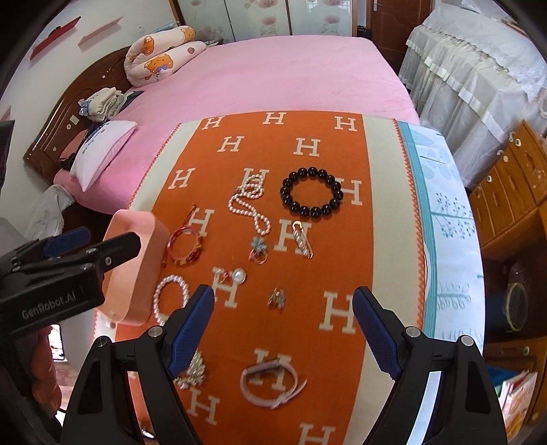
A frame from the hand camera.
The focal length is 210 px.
point (x=129, y=192) rearward offset from point (x=117, y=281) (cm): 35.5
point (x=167, y=128) rearward offset from point (x=379, y=178) (cm): 37.9
point (x=333, y=88) rearward offset from point (x=336, y=253) (cm): 38.9
